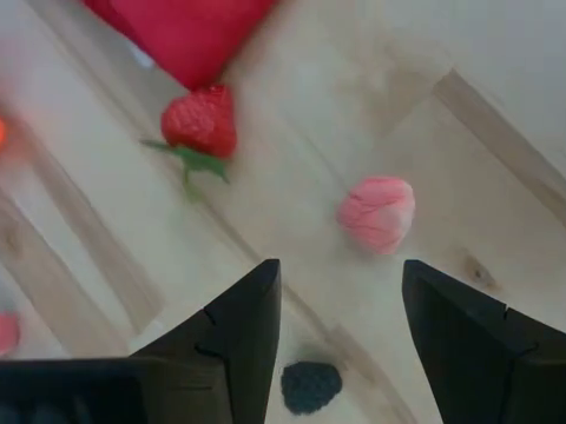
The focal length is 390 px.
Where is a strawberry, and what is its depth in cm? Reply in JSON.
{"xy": [202, 120], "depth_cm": 15.8}
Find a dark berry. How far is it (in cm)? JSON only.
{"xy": [310, 386], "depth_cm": 16.8}
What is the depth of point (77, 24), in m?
0.202
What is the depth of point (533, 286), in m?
0.150
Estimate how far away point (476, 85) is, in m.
0.147
